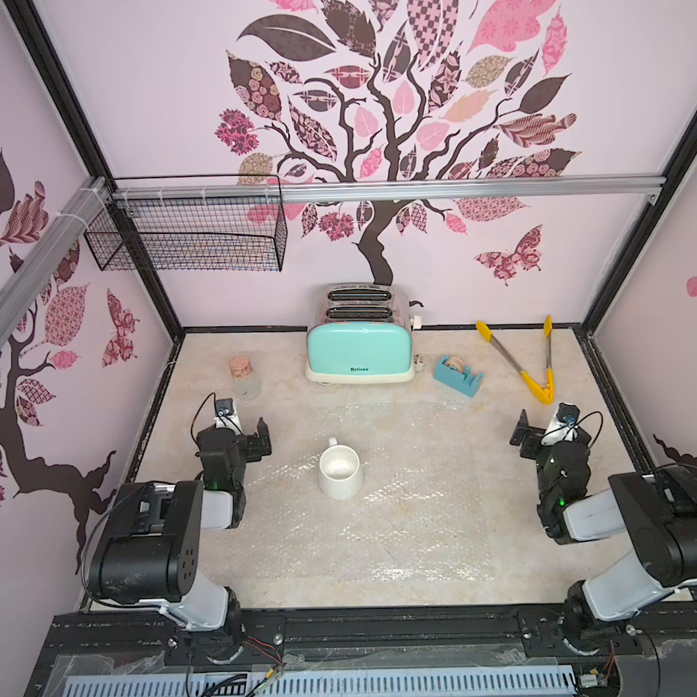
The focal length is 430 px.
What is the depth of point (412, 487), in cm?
93.4
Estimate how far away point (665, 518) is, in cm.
48.5
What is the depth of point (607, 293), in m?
1.158
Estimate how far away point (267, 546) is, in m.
0.858
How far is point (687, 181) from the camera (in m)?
0.913
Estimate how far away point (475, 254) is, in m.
1.120
